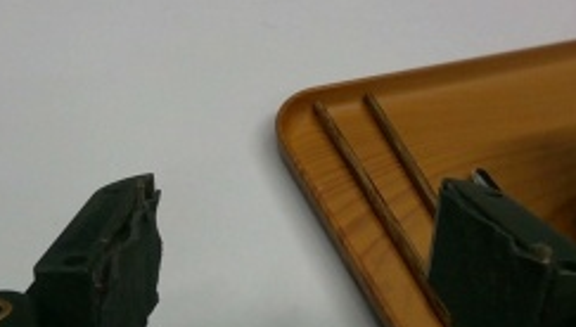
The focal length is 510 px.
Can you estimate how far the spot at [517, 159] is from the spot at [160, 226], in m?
0.18 meters
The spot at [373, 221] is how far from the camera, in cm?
22 centimeters
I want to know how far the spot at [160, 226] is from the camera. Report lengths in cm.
21 centimeters
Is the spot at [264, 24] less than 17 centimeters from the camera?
nope
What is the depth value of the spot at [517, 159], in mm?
262 millimeters
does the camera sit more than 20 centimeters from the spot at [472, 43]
yep
